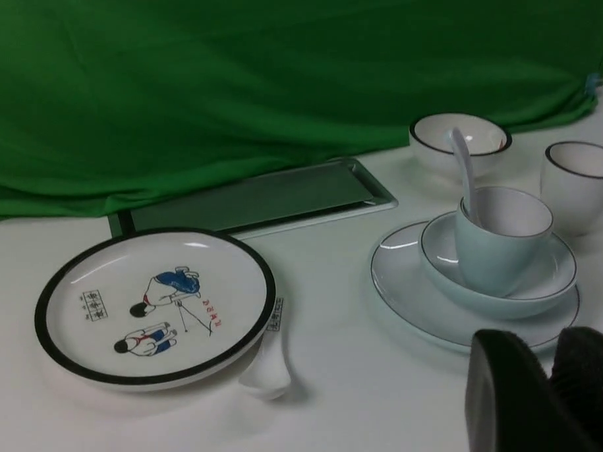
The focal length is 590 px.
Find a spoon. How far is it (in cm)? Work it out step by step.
Position in the image: (456, 138)
Endpoints: (455, 128), (477, 225)
Apparent size = √((477 − 455)² + (225 − 128)²) = 99 px
Real size ≈ 8.5 cm
Depth = focal length × real size ÷ apparent size = 590 × 8.5 ÷ 99 = 50.7 cm
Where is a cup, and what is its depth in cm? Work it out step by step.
Position in the image: (497, 246)
Endpoints: (456, 219), (534, 258)
Apparent size = √((534 − 456)² + (258 − 219)²) = 87 px
Real size ≈ 6.7 cm
Depth = focal length × real size ÷ apparent size = 590 × 6.7 ÷ 87 = 45.4 cm
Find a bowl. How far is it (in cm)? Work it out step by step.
Position in the image: (486, 134)
Endpoints: (410, 146), (509, 146)
Apparent size = 509 − 410 = 99 px
Real size ≈ 10.9 cm
Depth = focal length × real size ÷ apparent size = 590 × 10.9 ÷ 99 = 65.0 cm
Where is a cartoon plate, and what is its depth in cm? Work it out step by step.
Position in the image: (155, 306)
Endpoints: (35, 327), (275, 292)
Apparent size = √((275 − 35)² + (327 − 292)²) = 243 px
Real size ≈ 18.6 cm
Depth = focal length × real size ÷ apparent size = 590 × 18.6 ÷ 243 = 45.2 cm
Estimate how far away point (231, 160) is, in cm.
67.9
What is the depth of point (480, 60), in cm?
76.1
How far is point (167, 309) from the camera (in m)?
0.499
